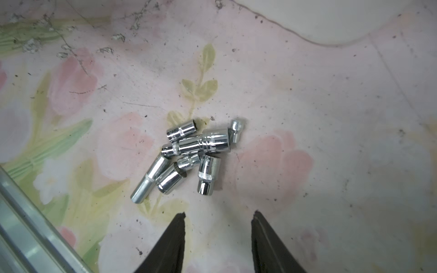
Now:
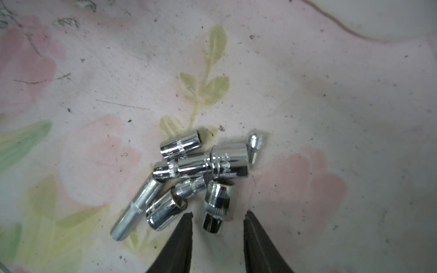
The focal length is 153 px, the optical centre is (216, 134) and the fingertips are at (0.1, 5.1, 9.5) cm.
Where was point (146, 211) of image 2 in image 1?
[157, 179]
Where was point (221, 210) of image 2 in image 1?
[211, 176]
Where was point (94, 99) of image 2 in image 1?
[121, 102]
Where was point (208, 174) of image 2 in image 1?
[201, 151]
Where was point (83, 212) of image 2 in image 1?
[111, 185]
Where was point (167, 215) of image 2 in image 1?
[172, 181]
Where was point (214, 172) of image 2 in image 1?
[204, 148]
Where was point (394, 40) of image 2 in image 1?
[343, 44]
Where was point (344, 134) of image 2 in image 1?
[309, 118]
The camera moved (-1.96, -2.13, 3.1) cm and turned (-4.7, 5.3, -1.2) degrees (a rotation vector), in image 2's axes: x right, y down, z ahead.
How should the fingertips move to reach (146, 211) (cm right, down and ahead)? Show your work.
Same point in image 1: (157, 179)
Lens distortion: small
Without the rotation = (157, 179) rotated by (4.7, -5.3, 1.2) degrees = (141, 166)
Shift in y = 166 − 211 = -45 px
Pixels from centre = 166 − 134 = 32 px
Depth = (focal length × move down − pixels from centre × move ahead) / shift = (153 × (-2.13) − 32 × 3.1) / (-45) = (-325.89 − 99.2) / (-45) = -425.09 / (-45) = 9.4 cm
Right of the camera ≈ -4.3 cm
Down from the camera ≈ 4.4 cm
Offset = (right, down, depth) − fingertips = (-4.3, 4.4, 9.4) − (0.1, 5.1, 9.5) = (-4.4, -0.7, -0.1) cm
Between the fingers? maybe
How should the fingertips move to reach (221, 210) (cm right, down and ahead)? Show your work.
Same point in image 1: (211, 176)
Lens distortion: small
Without the rotation = (211, 176) rotated by (4.7, -5.3, 1.2) degrees = (196, 163)
Shift in y = 163 − 210 = -47 px
Pixels from centre = 163 − 134 = 29 px
Depth = (focal length × move down − pixels from centre × move ahead) / shift = (153 × (-2.13) − 29 × 3.1) / (-47) = (-325.89 − 89.9) / (-47) = -415.79 / (-47) = 8.8 cm
Right of the camera ≈ 0.3 cm
Down from the camera ≈ 4.1 cm
Offset = (right, down, depth) − fingertips = (0.3, 4.1, 8.8) − (0.1, 5.1, 9.5) = (0.2, -1.0, -0.7) cm
Between the fingers? maybe
